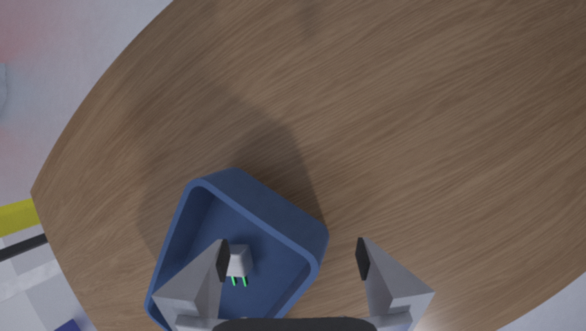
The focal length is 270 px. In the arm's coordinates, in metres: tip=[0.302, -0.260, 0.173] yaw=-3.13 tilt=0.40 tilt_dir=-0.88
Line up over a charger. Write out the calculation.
Charger: at (240, 262)
Where the gripper would land: (321, 198)
Gap right in the image: about -0.071 m
Gap up in the image: about -0.059 m
Image right, in the arm's axes = (cos(yaw), sin(yaw)) = (cos(-3.13), sin(-3.13)) = (-1.000, -0.012)
Image up, in the arm's axes = (-sin(yaw), cos(yaw)) = (0.012, -1.000)
Move = gap right * image right + gap up * image up = -0.071 * (-1.000, -0.012) + (-0.059) * (0.012, -1.000) = (0.070, 0.060) m
Target = tip + move = (0.302, -0.260) + (0.070, 0.060) = (0.372, -0.200) m
Distance to move = sqrt(0.070^2 + 0.060^2) = 0.092 m
Already lined up (within 0.02 m)? 0.092 >= 0.02, so no
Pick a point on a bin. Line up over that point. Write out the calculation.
Bin: at (267, 252)
Where the gripper would land: (321, 198)
Gap right in the image: about -0.053 m
Gap up in the image: about -0.058 m
Image right, in the arm's axes = (cos(yaw), sin(yaw)) = (cos(-3.13), sin(-3.13)) = (-1.000, -0.012)
Image up, in the arm's axes = (-sin(yaw), cos(yaw)) = (0.012, -1.000)
Move = gap right * image right + gap up * image up = -0.053 * (-1.000, -0.012) + (-0.058) * (0.012, -1.000) = (0.052, 0.059) m
Target = tip + move = (0.302, -0.260) + (0.052, 0.059) = (0.354, -0.201) m
Distance to move = sqrt(0.052^2 + 0.059^2) = 0.079 m
Already lined up (within 0.02 m)? 0.079 >= 0.02, so no
